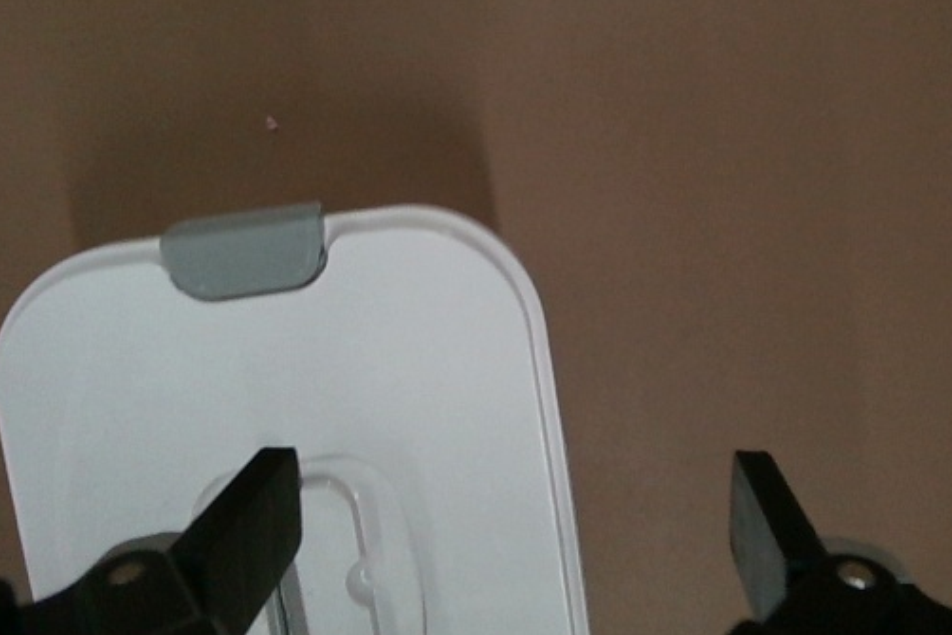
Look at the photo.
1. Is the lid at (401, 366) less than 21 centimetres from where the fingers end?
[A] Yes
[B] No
A
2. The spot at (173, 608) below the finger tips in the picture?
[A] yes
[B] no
A
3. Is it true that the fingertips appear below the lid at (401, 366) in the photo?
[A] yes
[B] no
A
